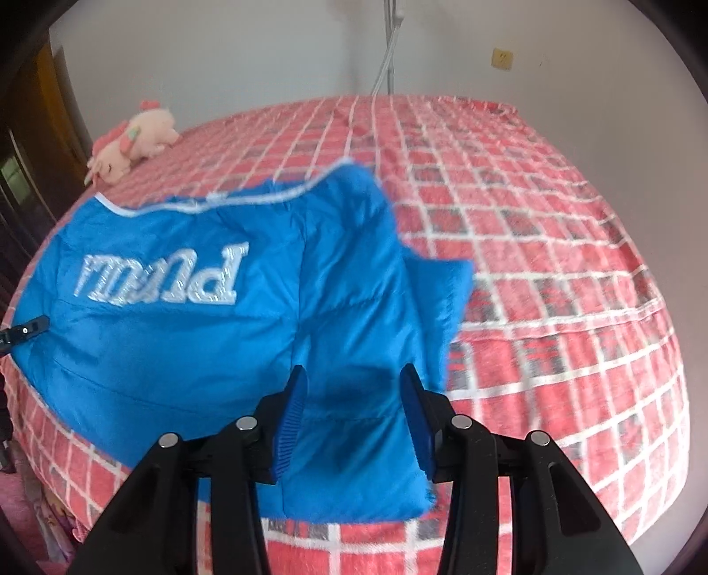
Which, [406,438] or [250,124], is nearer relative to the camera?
[406,438]

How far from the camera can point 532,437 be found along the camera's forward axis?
6.3 centimetres

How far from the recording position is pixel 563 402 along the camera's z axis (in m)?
0.153

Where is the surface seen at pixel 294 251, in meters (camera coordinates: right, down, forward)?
(-0.043, -0.036, 0.189)

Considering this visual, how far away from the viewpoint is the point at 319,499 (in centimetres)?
10.7

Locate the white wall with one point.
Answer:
(248, 58)

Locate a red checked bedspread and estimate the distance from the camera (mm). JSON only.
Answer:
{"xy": [553, 274], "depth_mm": 218}

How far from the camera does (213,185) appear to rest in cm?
35.0

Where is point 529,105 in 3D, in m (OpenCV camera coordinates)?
(0.776, -0.865, 0.769)

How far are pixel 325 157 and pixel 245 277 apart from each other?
0.278 meters

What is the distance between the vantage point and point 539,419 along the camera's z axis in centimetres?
14.9

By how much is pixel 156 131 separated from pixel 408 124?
2.211ft

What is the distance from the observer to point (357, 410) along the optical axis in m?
0.133

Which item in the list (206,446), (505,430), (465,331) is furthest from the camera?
(465,331)

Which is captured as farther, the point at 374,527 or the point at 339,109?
the point at 339,109

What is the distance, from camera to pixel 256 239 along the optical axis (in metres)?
0.193

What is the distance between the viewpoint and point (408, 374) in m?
0.109

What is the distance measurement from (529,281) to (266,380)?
234mm

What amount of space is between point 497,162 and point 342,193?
31.1 cm
